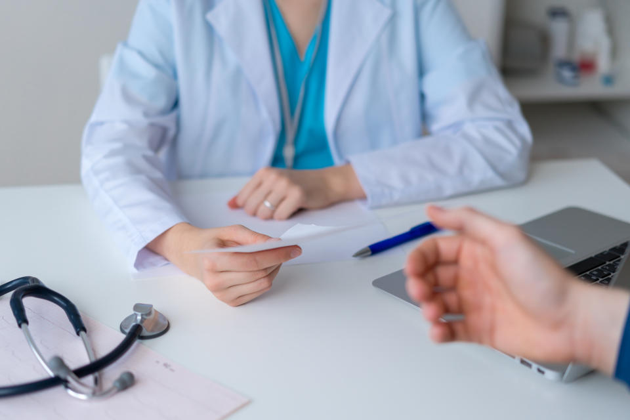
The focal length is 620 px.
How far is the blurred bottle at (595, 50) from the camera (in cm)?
220.7
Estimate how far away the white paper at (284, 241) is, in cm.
59.6
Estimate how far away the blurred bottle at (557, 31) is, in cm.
225.6
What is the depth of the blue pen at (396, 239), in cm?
79.2
